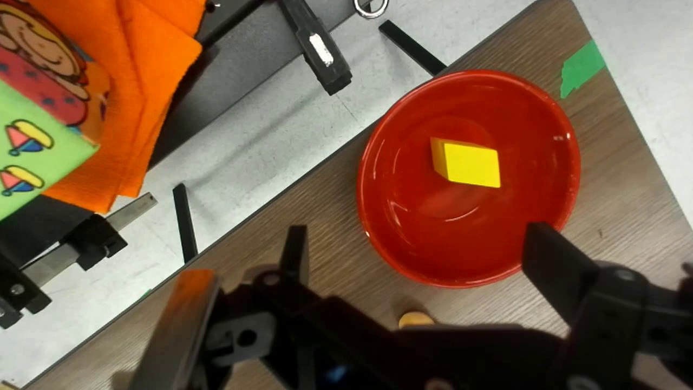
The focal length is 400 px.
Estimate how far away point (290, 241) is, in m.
0.14
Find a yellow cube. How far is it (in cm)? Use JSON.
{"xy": [465, 161], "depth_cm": 31.4}
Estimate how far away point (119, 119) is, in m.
0.26
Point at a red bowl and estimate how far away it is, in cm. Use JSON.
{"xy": [444, 226], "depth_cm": 35.6}
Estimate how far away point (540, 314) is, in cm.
39.9
